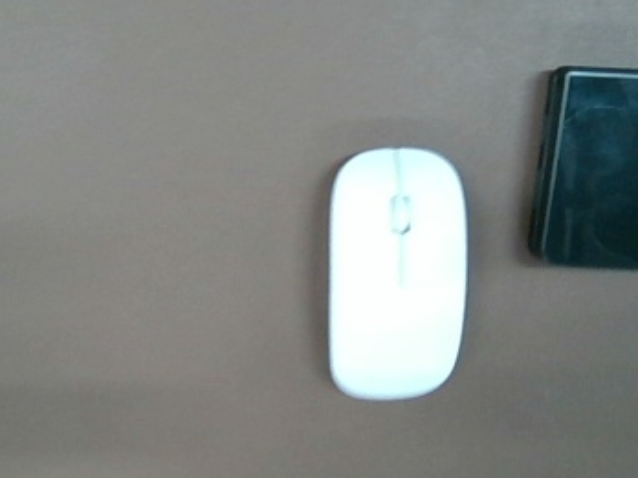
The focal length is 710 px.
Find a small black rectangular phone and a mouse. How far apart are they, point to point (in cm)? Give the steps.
Small black rectangular phone: at (633, 141), depth: about 29.4 cm
Mouse: at (396, 202), depth: about 29.2 cm
Offset in the image plane: about 10.3 cm
Depth offset = 29.4 - 29.2 = 0.2 cm
Total distance = sqrt(offset in the image plane^2 + depth offset^2) = sqrt(10.3^2 + 0.2^2) = 10.3 cm
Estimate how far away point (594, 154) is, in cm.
29.6
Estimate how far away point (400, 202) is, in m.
0.292
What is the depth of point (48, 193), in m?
0.313
